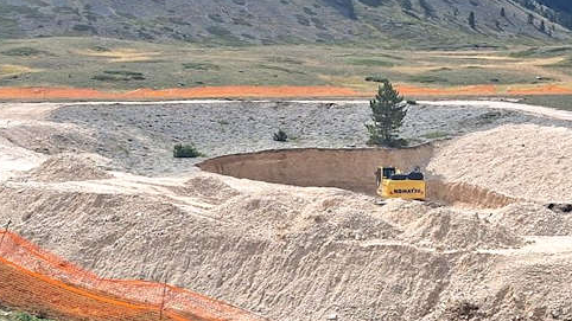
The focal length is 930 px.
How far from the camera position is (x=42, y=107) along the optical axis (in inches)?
2362

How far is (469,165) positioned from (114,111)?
2294 cm

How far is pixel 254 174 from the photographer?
53177mm

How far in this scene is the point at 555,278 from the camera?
25.4 metres

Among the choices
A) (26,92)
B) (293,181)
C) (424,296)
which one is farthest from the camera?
(26,92)

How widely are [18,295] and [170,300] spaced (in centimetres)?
524

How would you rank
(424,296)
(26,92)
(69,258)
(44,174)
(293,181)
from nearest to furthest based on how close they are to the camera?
(424,296) < (69,258) < (44,174) < (293,181) < (26,92)

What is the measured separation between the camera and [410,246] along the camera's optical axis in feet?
93.6

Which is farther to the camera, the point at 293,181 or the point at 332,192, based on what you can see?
the point at 293,181

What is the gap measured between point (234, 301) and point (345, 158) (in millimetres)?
26135

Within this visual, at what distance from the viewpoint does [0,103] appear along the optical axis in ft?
208

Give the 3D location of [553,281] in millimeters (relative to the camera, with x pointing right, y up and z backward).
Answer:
(7375, -3341, -25265)

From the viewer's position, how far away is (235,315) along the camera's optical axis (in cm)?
2792

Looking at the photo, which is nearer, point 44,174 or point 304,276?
point 304,276

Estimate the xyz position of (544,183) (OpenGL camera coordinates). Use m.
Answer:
(13.07, -1.14, -46.44)

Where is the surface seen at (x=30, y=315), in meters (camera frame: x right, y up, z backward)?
(-5.91, -3.60, -21.93)

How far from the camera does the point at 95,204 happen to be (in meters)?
34.0

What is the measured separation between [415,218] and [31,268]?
42.3 ft

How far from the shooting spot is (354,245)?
95.8 ft

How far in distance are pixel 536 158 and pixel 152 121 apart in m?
24.0

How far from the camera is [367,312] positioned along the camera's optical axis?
1059 inches

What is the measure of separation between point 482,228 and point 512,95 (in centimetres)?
4762

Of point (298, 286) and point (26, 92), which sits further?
point (26, 92)
